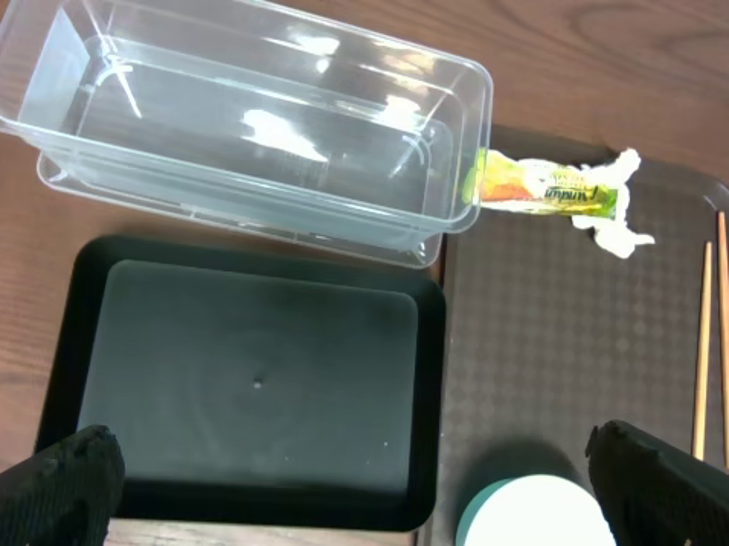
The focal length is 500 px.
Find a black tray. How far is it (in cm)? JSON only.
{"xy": [250, 360], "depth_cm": 38.3}
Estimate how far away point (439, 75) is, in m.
0.368
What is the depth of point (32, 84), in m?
0.328
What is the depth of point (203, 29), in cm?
37.8
